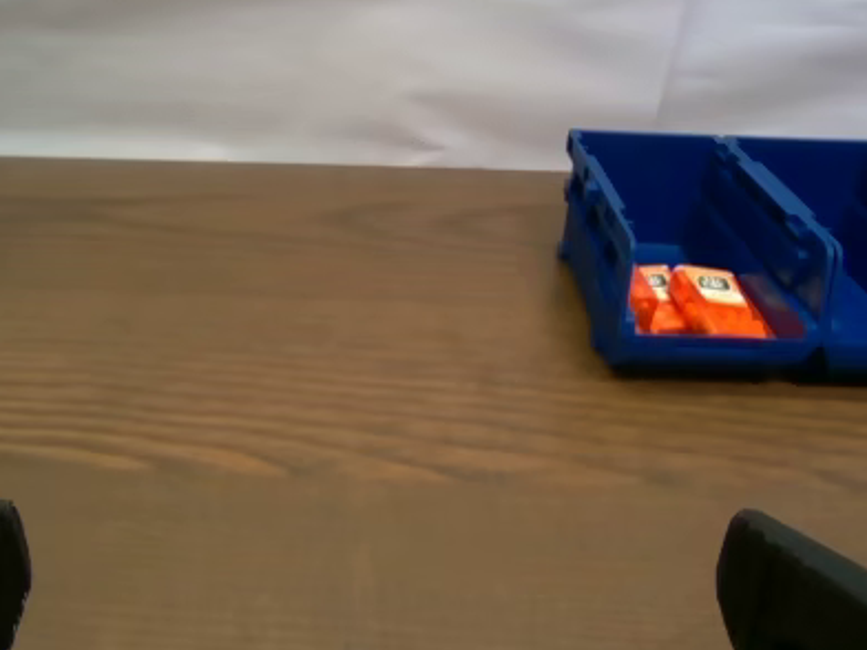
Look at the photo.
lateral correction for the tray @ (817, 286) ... Right
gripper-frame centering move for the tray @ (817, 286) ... 8.2 in to the right / 3.2 in down
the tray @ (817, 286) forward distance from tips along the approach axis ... 10.0 in
